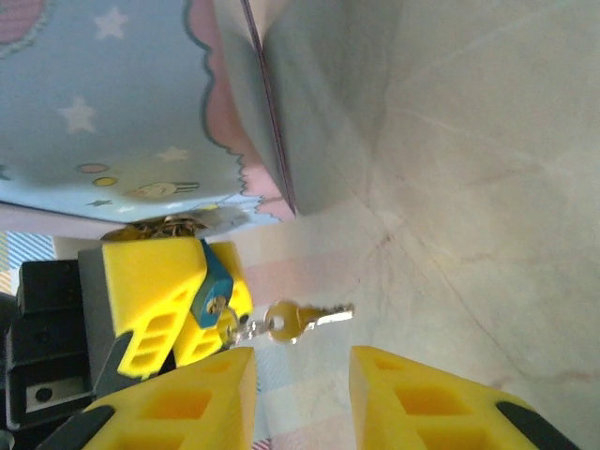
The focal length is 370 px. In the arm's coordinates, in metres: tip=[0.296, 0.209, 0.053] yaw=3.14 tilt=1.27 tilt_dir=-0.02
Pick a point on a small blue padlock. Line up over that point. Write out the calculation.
Small blue padlock: pixel (212, 279)
Spot straight below the gripper: (446, 328)
Error right in the image ≈ -0.050 m
Error up in the image ≈ -0.002 m
Image right, in the arm's axes = (cos(yaw), sin(yaw)) = (cos(3.14), sin(3.14)) = (-1.000, 0.002)
Image up, in the arm's axes = (-sin(yaw), cos(yaw)) = (-0.002, -1.000)
Move = error right · image right + error up · image up = -0.050 · (-1.000, 0.002) + (-0.002) · (-0.002, -1.000) = (0.050, 0.002) m
Target = tip + move = (0.296, 0.209) + (0.050, 0.002) = (0.346, 0.211) m
Distance to move = √(0.050² + 0.002²) = 0.050 m
Already lined up (within 0.02 m)? 0.050 ≥ 0.02, so no
